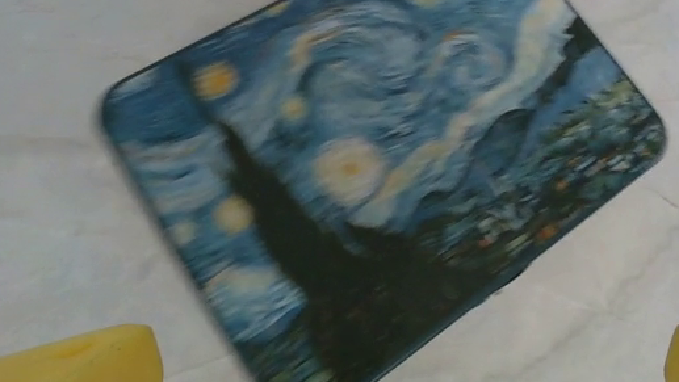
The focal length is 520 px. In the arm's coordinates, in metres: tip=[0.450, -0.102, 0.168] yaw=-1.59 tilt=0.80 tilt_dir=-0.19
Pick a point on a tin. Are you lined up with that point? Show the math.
Tin: at (390, 157)
Spot straight below the gripper: (373, 346)
Gap right in the image ~ 0.005 m
Gap up in the image ~ 0.061 m
Image right, in the arm's axes = (cos(yaw), sin(yaw)) = (cos(-1.59), sin(-1.59)) = (-0.019, -1.000)
Image up, in the arm's axes = (-sin(yaw), cos(yaw)) = (1.000, -0.019)
Move = gap right * image right + gap up * image up = 0.005 * (-0.019, -1.000) + 0.061 * (1.000, -0.019) = (0.061, -0.006) m
New position = tip + move = (0.450, -0.102) + (0.061, -0.006) = (0.511, -0.108) m
Length of the move = sqrt(0.061**2 + (-0.006)**2) = 0.061 m
Lined up (within 0.02 m)? 0.061 >= 0.02, so no
